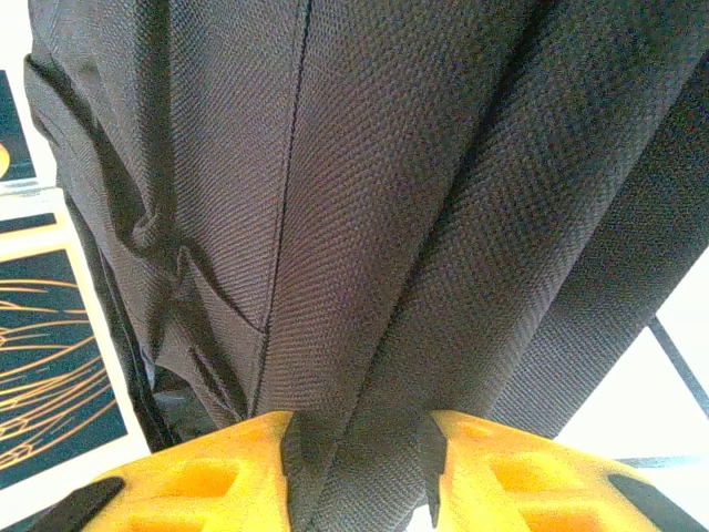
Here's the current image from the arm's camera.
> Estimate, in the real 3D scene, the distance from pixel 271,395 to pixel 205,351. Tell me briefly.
It comes to 0.048 m.
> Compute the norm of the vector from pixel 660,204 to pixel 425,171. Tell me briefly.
0.043 m or so.
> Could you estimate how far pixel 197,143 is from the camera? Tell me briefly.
Somewhere near 0.109 m.
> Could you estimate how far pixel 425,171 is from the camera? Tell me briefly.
Maybe 0.065 m.
